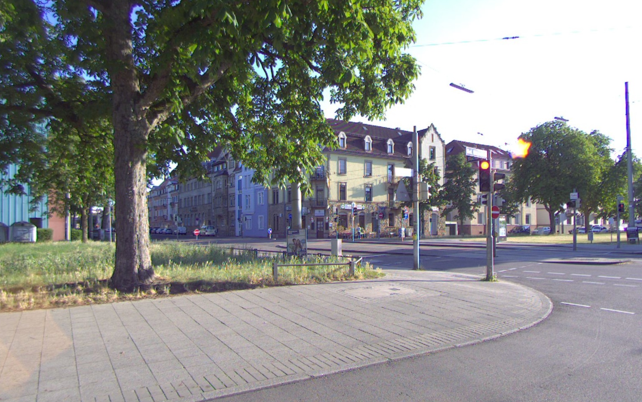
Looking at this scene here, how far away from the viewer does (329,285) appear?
8.47 metres

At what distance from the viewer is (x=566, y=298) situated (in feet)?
25.9

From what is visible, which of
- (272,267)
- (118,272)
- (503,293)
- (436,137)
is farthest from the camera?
(436,137)

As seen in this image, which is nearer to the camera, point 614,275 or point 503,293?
point 503,293

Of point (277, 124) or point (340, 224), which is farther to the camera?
point (340, 224)

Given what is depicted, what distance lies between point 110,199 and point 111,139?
1096 millimetres

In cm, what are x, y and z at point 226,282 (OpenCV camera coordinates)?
(-191, 158, 822)

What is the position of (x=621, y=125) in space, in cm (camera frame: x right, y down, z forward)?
(2246, -542, 3105)

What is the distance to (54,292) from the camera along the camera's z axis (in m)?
6.74

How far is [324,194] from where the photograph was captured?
55772 mm

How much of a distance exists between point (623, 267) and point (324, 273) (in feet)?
32.5

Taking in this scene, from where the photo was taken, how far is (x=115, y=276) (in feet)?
24.5

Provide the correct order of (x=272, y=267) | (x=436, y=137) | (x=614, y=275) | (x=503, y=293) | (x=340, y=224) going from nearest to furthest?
(x=503, y=293)
(x=272, y=267)
(x=614, y=275)
(x=340, y=224)
(x=436, y=137)

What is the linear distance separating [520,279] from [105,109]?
10.9 meters

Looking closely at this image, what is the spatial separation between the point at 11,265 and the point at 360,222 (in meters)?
50.6

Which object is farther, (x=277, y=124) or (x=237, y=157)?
(x=237, y=157)

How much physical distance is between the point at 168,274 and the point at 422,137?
203 feet

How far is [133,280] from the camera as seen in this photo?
7521mm

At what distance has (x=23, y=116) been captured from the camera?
10.8 meters

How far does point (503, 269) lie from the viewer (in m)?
13.4

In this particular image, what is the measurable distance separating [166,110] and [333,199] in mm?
48140

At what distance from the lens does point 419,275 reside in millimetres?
10583

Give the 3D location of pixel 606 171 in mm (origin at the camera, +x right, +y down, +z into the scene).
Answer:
(42241, -4118, 61208)
